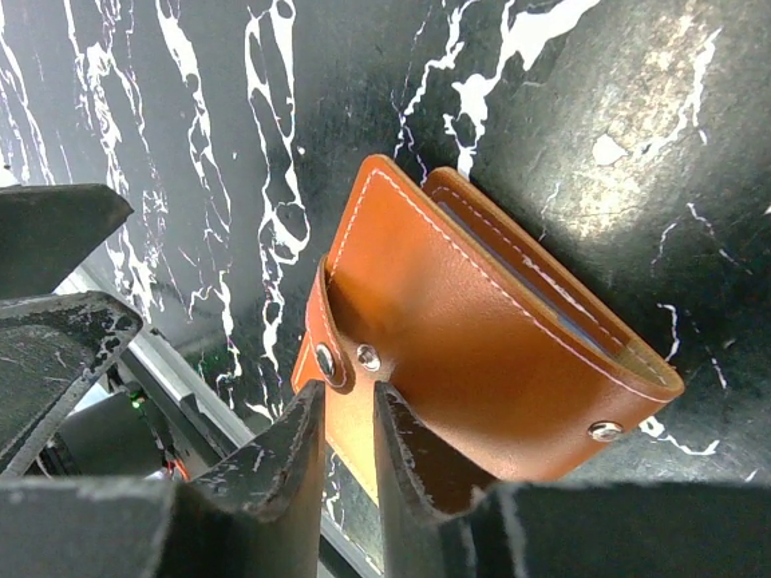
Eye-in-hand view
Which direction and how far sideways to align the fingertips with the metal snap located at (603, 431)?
right 5.2 cm
